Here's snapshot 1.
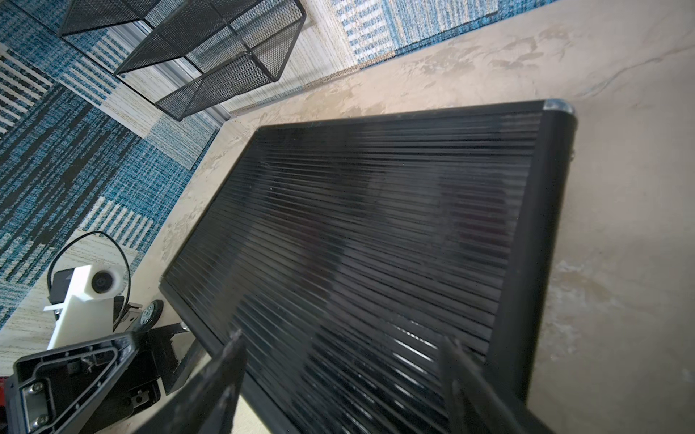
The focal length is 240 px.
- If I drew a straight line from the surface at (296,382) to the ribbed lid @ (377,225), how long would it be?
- Approximately 0.102 m.
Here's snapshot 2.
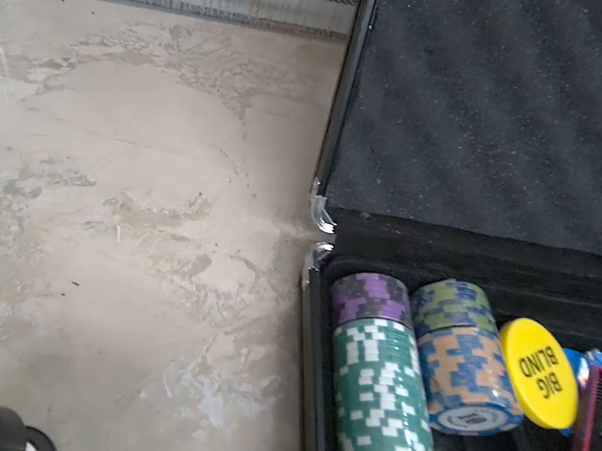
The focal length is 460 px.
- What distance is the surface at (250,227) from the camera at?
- Approximately 0.304 m.
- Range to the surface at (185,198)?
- Approximately 0.301 m.
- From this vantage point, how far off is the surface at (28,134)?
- Approximately 0.289 m.
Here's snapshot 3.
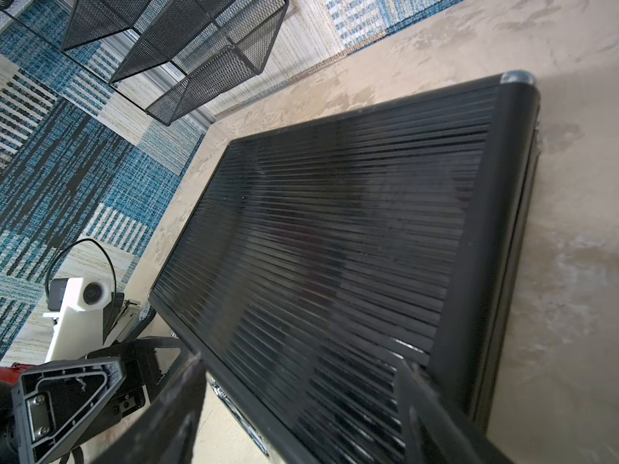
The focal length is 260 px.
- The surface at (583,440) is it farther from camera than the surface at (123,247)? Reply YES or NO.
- NO.
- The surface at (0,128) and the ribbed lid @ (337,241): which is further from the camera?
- The surface at (0,128).
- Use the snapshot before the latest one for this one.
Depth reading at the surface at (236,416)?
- Approximately 0.227 m.
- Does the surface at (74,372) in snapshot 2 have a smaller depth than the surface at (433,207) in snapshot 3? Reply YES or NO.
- NO.
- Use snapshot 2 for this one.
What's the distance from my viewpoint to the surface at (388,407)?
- Approximately 0.208 m.
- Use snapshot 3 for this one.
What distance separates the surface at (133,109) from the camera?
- Approximately 0.587 m.
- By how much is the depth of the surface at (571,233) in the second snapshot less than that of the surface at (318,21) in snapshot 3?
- 0.084 m.
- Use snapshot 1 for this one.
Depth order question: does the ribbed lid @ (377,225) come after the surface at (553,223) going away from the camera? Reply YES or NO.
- YES.
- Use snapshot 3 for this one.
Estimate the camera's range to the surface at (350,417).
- Approximately 0.116 m.
